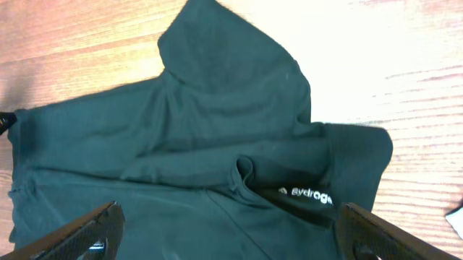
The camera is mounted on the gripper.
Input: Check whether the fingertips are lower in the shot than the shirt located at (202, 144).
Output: yes
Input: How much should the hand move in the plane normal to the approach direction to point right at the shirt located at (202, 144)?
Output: left by 3.9 centimeters, down by 8.9 centimeters
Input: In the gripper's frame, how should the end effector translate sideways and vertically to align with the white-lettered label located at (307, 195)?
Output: right by 8.7 centimeters, down by 10.5 centimeters
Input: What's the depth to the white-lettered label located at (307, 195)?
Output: around 26.1 centimeters
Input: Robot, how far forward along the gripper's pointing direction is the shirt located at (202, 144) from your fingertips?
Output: around 22.4 centimeters
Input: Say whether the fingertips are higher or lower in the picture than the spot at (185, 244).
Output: higher
